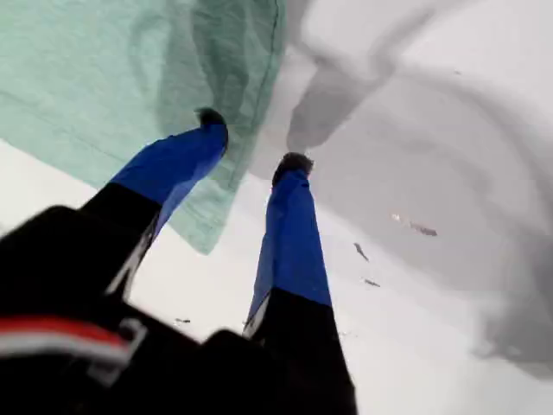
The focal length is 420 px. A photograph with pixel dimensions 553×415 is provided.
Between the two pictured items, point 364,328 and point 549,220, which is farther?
point 364,328

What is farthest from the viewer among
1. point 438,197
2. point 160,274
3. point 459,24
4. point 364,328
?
point 160,274

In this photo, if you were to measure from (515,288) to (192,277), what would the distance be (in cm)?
16.7

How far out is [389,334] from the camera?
0.656 ft

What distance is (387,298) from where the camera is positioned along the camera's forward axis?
0.611ft

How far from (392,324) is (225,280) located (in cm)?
9.3

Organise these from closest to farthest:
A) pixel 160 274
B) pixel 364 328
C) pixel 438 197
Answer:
pixel 438 197 → pixel 364 328 → pixel 160 274

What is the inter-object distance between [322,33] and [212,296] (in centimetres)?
17.1

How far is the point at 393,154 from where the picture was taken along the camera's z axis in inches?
5.58

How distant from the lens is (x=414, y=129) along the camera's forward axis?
0.133 m

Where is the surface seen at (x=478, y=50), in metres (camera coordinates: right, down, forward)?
(0.054, -0.041, 0.113)

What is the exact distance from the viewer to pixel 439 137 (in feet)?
0.431

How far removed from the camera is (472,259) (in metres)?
0.155

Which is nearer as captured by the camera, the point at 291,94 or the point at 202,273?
the point at 291,94

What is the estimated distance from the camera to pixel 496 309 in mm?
164

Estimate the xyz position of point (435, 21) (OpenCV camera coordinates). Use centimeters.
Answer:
(4.2, -4.9, 11.3)

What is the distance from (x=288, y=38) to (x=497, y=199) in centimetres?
8.3

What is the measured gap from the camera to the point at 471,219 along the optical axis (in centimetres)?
14.5

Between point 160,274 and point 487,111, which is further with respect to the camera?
point 160,274

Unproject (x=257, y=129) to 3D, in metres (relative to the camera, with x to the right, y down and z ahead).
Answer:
(-0.006, -0.029, 0.159)

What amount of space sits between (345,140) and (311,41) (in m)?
0.034

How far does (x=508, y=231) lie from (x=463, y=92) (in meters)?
0.051

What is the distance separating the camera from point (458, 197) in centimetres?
14.1
